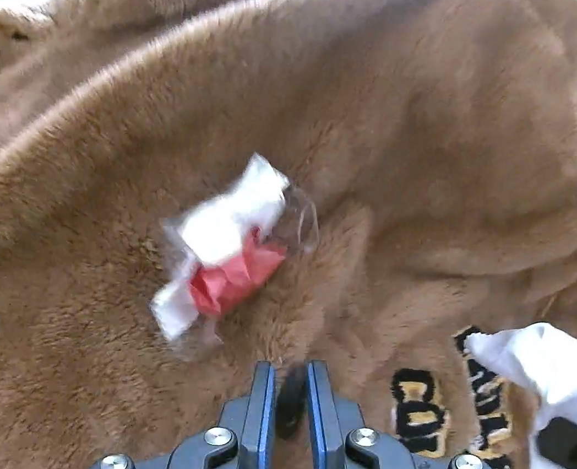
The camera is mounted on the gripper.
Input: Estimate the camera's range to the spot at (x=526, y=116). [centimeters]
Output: 14.0cm
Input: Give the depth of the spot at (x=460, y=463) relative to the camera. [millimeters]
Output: 62mm
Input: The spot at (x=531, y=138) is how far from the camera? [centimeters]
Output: 14.3cm
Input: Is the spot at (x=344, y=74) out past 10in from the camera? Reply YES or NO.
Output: NO
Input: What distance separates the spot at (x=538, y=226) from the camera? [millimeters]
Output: 162mm
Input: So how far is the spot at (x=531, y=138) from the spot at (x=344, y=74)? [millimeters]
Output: 104mm
